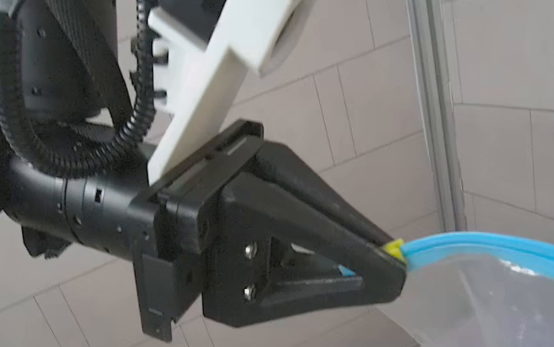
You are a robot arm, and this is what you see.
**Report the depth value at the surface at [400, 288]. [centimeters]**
21.3 cm

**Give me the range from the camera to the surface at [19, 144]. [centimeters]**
21.5 cm

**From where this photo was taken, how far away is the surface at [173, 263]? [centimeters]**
21.1 cm

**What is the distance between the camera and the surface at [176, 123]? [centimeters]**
21.2 cm

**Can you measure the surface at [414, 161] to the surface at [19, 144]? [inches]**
27.2 in

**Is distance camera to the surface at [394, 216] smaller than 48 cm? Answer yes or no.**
no

